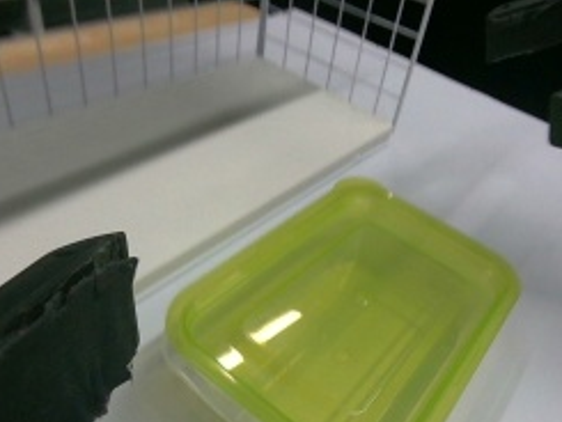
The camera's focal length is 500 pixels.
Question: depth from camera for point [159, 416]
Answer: 21.3 centimeters.

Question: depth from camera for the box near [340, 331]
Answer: 25.9 centimeters.

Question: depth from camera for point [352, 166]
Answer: 37.9 centimeters.

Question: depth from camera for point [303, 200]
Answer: 33.9 centimeters.

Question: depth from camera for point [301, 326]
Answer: 25.8 centimeters.

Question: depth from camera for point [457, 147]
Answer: 42.5 centimeters.

